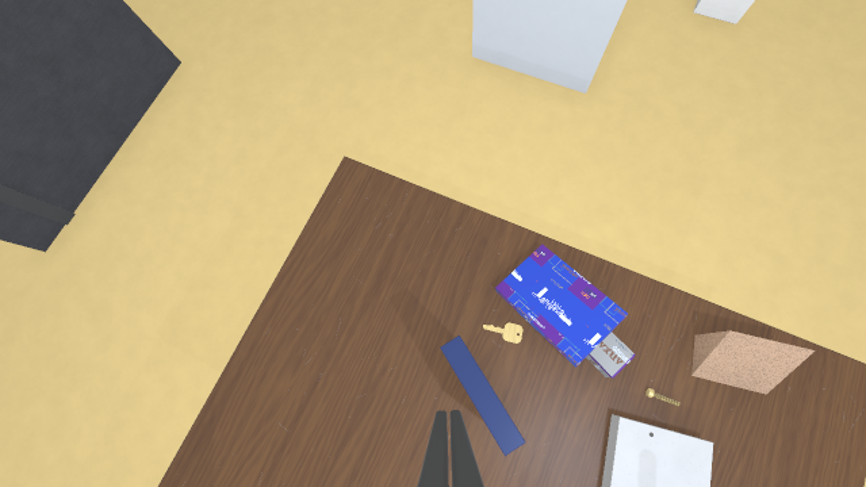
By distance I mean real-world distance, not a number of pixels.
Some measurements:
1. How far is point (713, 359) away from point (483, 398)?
Approximately 328 mm.
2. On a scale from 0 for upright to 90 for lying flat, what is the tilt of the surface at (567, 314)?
Approximately 76 degrees.
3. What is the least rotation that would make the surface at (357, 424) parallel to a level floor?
Approximately 0 degrees.
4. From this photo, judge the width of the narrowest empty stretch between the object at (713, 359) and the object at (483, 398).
Approximately 251 mm.
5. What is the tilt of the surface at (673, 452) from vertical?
Approximately 90 degrees.
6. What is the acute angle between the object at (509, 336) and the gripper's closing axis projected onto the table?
Approximately 16 degrees.
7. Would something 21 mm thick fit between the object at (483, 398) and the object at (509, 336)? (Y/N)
Y.
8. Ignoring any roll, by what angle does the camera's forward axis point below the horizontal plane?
Approximately 73 degrees.
